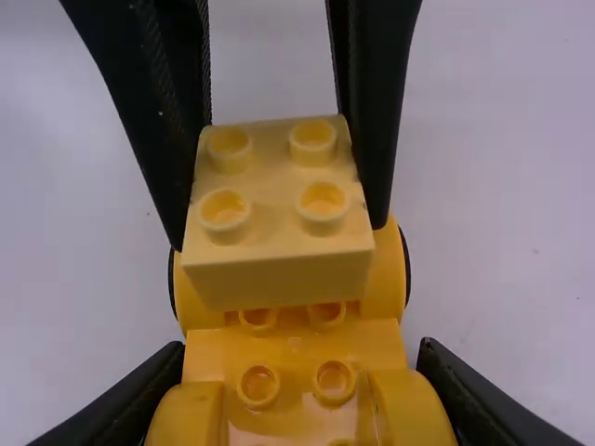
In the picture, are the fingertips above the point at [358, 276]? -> no
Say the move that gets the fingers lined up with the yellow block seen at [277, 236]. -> 4 millimetres left, 43 millimetres up
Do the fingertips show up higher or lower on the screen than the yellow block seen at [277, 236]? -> lower
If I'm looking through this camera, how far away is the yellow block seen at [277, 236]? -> 64 millimetres
